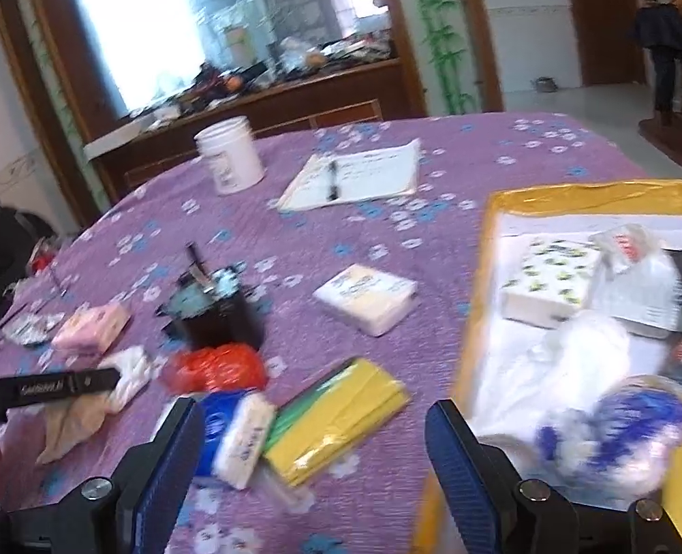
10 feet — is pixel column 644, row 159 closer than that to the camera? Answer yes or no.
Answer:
Yes
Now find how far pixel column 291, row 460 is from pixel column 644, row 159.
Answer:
About 9.4 feet
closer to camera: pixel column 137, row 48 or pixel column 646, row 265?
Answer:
Pixel column 646, row 265
